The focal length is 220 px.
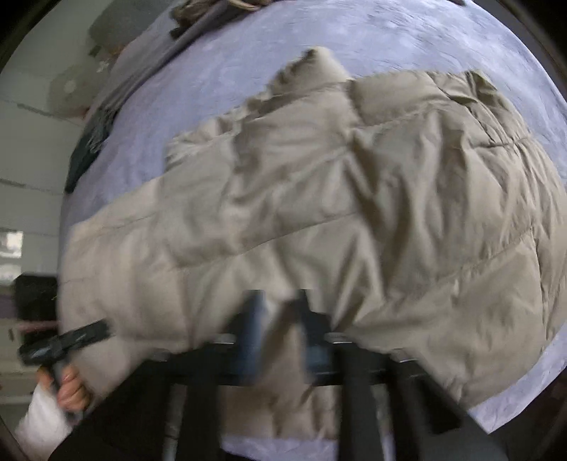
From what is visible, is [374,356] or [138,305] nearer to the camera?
[374,356]

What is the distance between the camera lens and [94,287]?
152mm

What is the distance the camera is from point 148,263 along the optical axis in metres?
0.15

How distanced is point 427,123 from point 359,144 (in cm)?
5.4

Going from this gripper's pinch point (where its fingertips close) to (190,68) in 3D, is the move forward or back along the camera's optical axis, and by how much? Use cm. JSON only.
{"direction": "forward", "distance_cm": 22.2}

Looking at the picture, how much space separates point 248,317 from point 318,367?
42mm

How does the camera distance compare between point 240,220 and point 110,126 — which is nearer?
point 240,220

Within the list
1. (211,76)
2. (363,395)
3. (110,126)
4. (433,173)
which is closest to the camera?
(363,395)

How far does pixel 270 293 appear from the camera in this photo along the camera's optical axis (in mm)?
131

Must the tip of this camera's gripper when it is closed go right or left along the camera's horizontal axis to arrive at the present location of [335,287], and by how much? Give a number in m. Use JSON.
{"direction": "right", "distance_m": 0.032}

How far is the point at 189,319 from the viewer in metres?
0.14

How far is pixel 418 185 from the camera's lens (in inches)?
4.16

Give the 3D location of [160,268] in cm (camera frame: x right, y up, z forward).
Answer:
(-9.5, -2.2, 15.5)

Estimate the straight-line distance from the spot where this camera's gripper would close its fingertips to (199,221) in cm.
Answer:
8.4

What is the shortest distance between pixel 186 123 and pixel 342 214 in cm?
31.4

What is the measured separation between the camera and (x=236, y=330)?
8.6cm

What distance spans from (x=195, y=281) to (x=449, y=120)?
0.698ft

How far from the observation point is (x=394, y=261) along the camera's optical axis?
0.11m

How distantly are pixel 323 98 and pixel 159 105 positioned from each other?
42.5 cm

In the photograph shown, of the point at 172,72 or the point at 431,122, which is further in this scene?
the point at 172,72

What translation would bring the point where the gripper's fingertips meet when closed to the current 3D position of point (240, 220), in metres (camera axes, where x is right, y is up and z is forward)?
(-0.029, 0.051, 0.023)

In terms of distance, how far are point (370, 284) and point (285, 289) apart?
0.05m

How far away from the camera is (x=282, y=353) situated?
0.12m

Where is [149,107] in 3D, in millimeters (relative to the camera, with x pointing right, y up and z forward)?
(-317, 326, 388)

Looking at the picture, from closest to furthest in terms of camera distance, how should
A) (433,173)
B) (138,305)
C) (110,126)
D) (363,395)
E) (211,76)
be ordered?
(363,395) < (433,173) < (138,305) < (211,76) < (110,126)

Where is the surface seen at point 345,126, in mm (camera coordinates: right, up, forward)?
(48, 83, 137)

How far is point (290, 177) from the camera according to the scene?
5.71 inches
